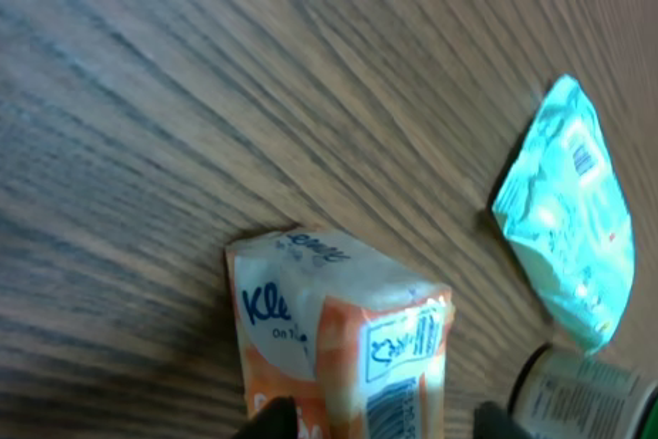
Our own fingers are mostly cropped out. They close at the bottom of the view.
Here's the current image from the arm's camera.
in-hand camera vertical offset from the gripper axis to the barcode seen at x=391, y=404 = up: 1.2 centimeters
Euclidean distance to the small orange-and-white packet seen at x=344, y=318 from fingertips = 3.0 centimeters
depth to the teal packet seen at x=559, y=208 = 19.3 centimeters
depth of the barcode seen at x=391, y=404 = 8.4 centimeters
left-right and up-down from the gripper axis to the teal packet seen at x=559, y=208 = right: 7.0 centimeters and up: 0.9 centimeters
